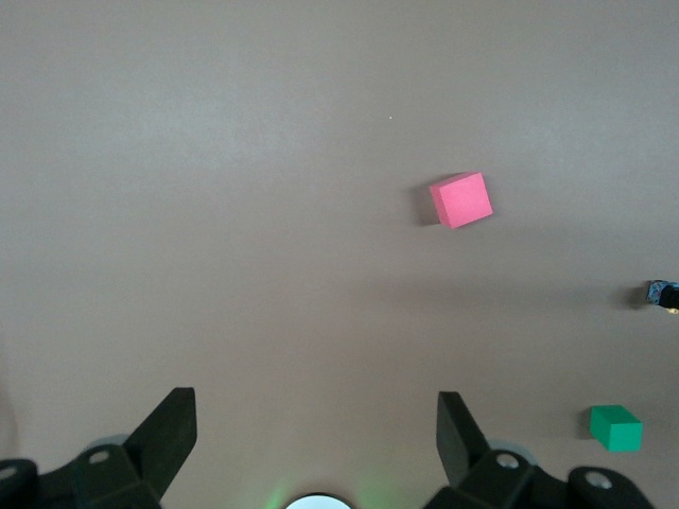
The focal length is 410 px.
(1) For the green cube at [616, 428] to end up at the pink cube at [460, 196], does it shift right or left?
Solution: left
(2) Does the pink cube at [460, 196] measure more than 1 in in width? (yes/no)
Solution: yes
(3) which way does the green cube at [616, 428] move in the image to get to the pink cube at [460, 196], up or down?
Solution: up
